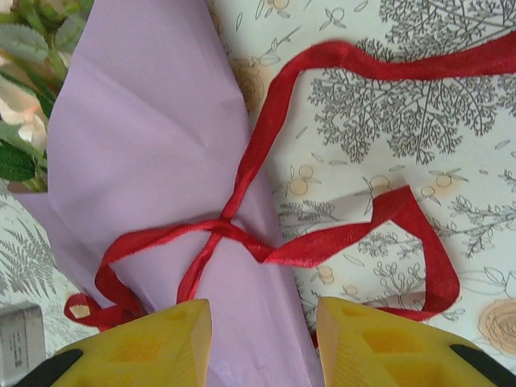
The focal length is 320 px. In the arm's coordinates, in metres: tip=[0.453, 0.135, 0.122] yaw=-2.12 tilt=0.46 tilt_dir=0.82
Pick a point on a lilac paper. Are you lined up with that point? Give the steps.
Lilac paper: at (149, 129)
Going straight down, the gripper lands at: (341, 196)
Error right in the picture ≈ -0.101 m
Error up in the picture ≈ 0.040 m
Picture right, in the arm's axes = (cos(yaw), sin(yaw)) = (cos(-2.12), sin(-2.12)) = (-0.522, -0.853)
Picture up, in the arm's axes = (-sin(yaw), cos(yaw)) = (0.853, -0.522)
Move = error right * picture right + error up * picture up = -0.101 * (-0.522, -0.853) + 0.040 * (0.853, -0.522) = (0.087, 0.065) m
Target = tip + move = (0.453, 0.135) + (0.087, 0.065) = (0.540, 0.200) m
Length of the move = sqrt(0.087^2 + 0.065^2) = 0.109 m
Lined up (within 0.02 m)? 0.109 >= 0.02, so no
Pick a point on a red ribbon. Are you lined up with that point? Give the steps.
Red ribbon: at (493, 58)
Going straight down, the gripper lands at: (341, 196)
Error right in the picture ≈ 0.060 m
Error up in the picture ≈ 0.072 m
Picture right, in the arm's axes = (cos(yaw), sin(yaw)) = (cos(-2.12), sin(-2.12)) = (-0.522, -0.853)
Picture up, in the arm's axes = (-sin(yaw), cos(yaw)) = (0.853, -0.522)
Move = error right * picture right + error up * picture up = 0.060 * (-0.522, -0.853) + 0.072 * (0.853, -0.522) = (0.030, -0.089) m
Target = tip + move = (0.453, 0.135) + (0.030, -0.089) = (0.483, 0.046) m
Length of the move = sqrt(0.030^2 + (-0.089)^2) = 0.094 m
Lined up (within 0.02 m)? 0.094 >= 0.02, so no
